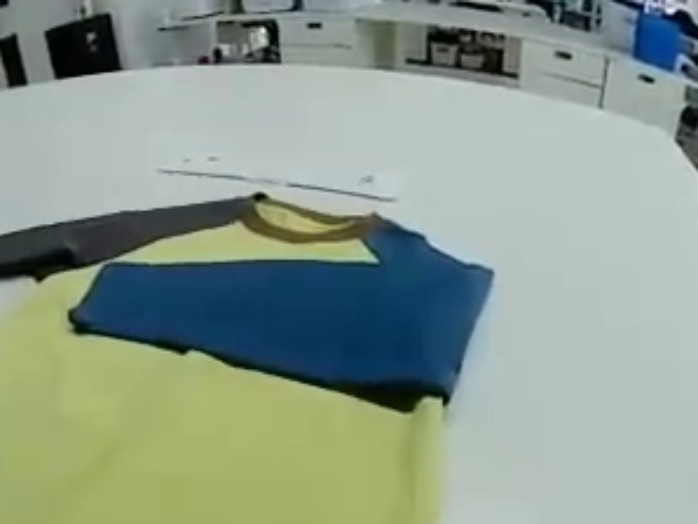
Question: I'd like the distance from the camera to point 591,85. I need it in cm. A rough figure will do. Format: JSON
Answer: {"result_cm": 198}

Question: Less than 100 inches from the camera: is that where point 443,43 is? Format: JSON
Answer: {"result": false}

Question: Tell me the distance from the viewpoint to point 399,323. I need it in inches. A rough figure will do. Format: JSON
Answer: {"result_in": 13}

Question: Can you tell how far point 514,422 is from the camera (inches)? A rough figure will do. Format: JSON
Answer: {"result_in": 11}

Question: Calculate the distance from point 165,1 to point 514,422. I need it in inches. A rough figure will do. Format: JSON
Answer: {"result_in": 114}

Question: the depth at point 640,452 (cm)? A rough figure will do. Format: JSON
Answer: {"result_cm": 25}

